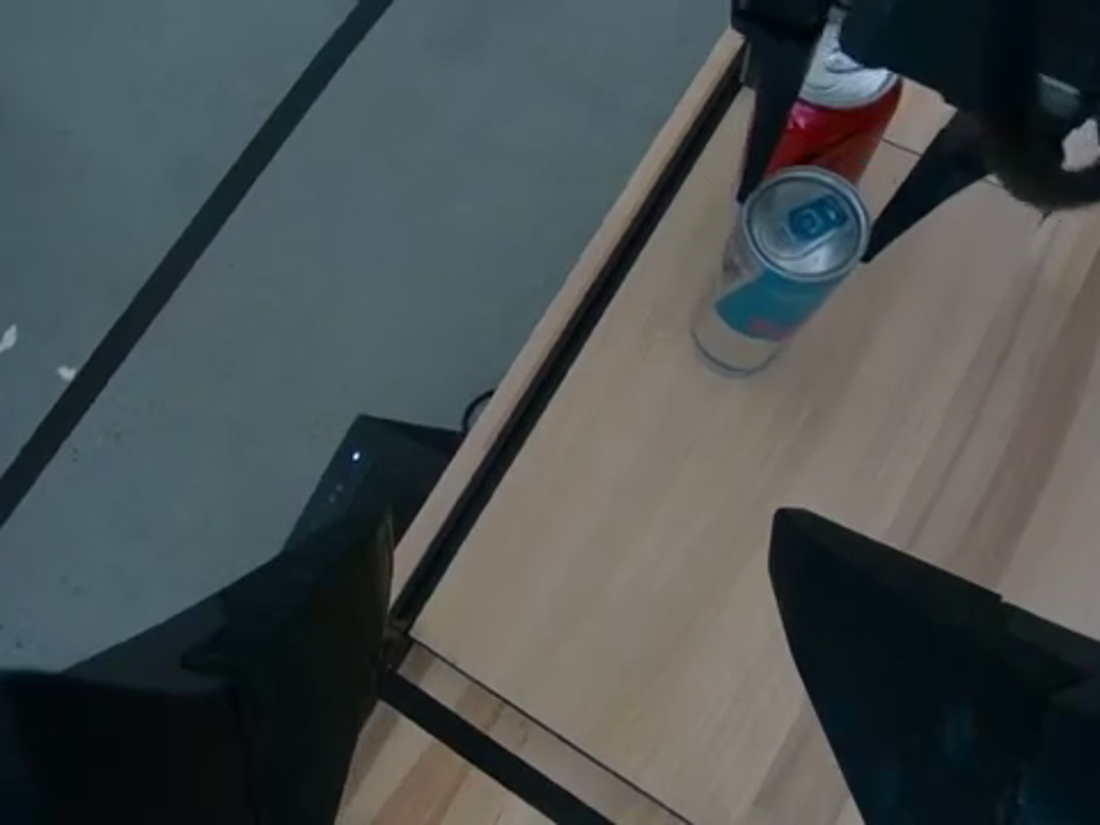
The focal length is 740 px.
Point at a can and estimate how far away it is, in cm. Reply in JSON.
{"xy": [800, 232], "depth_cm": 30.5}
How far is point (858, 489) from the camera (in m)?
0.402
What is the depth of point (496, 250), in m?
1.467
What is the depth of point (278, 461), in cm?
139.5
